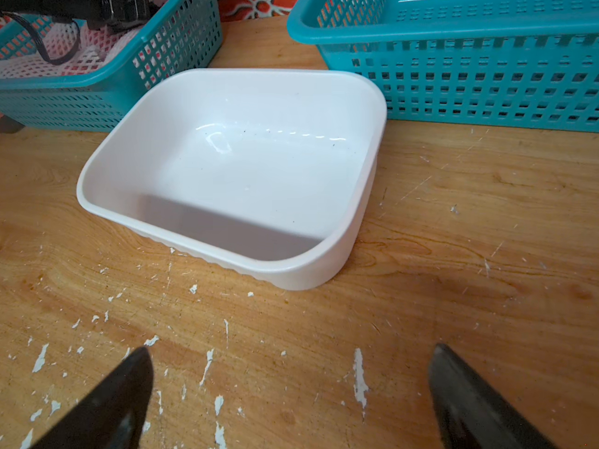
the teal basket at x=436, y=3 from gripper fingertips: 0.423 meters
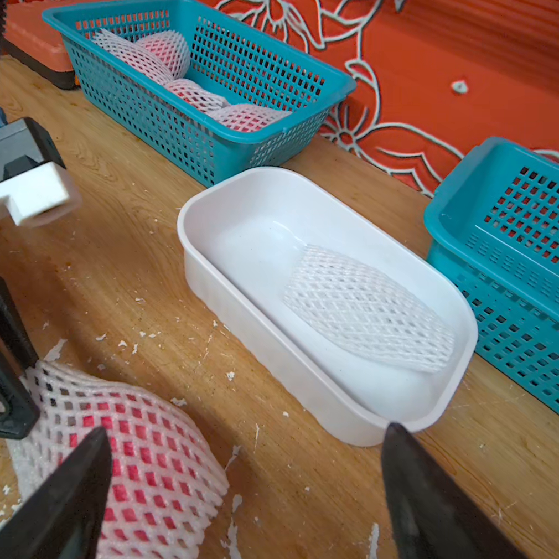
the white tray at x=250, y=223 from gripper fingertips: 0.327 meters
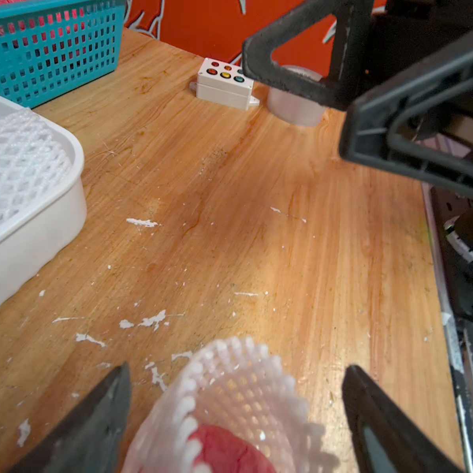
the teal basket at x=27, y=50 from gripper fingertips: 0.356 meters
